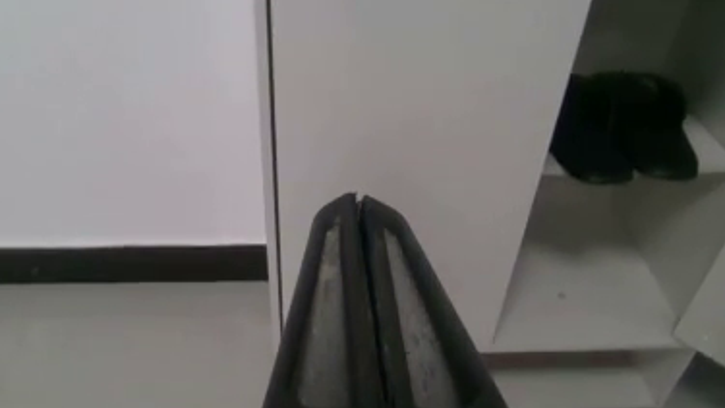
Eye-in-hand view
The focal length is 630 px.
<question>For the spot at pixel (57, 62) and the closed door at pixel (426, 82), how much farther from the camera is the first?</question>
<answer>23.7 centimetres</answer>
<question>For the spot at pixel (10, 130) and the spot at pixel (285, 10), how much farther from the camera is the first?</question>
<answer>33.8 centimetres</answer>
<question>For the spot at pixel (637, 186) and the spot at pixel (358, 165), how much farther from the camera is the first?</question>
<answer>33.7 centimetres</answer>
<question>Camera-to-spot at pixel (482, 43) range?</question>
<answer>50.7 centimetres</answer>
